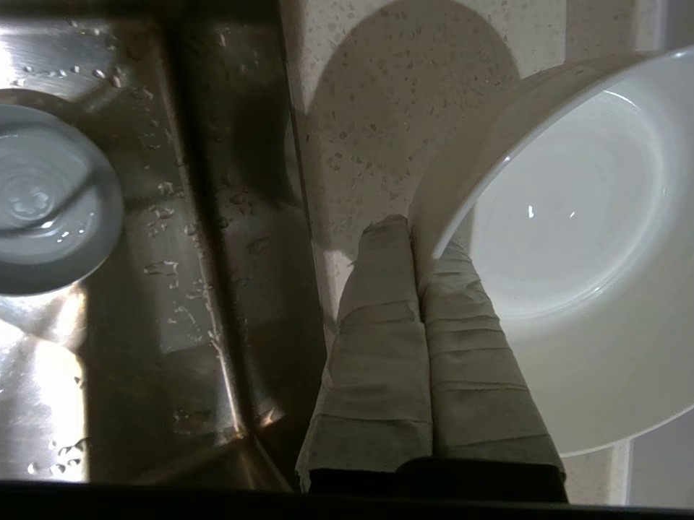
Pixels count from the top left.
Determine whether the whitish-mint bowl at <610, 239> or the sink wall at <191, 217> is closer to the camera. whitish-mint bowl
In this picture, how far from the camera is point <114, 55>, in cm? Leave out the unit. 33
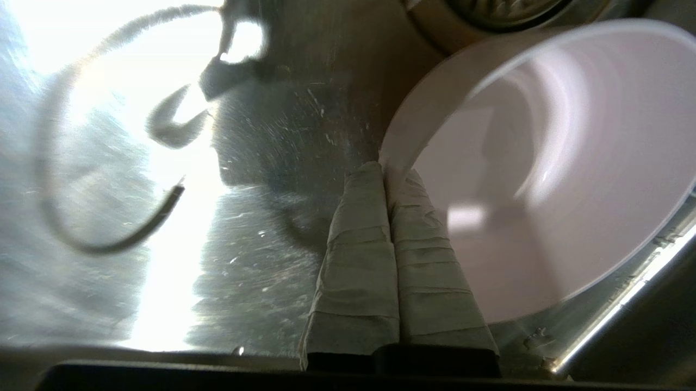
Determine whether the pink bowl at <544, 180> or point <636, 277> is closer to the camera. pink bowl at <544, 180>
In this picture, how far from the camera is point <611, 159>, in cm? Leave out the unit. 17
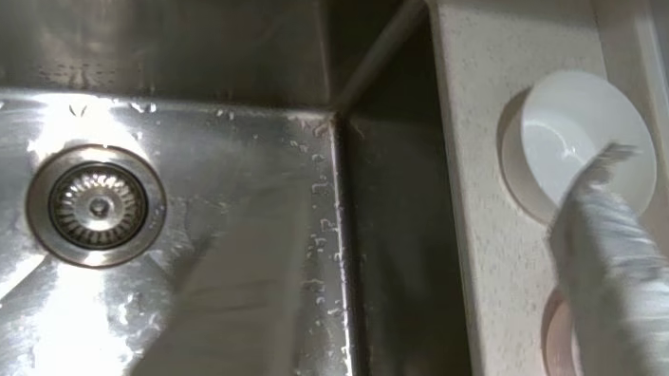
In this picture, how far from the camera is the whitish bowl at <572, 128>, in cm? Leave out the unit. 47
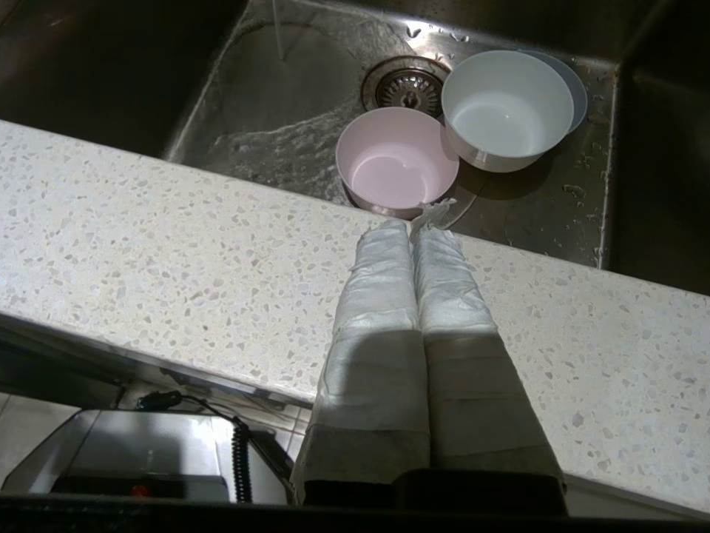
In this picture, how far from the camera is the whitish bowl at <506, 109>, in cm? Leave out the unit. 46
